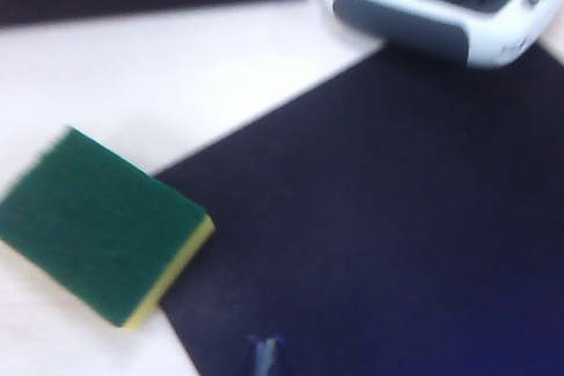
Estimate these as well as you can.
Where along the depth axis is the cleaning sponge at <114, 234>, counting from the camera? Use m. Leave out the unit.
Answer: 0.277
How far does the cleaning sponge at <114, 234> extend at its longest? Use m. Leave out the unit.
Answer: 0.101
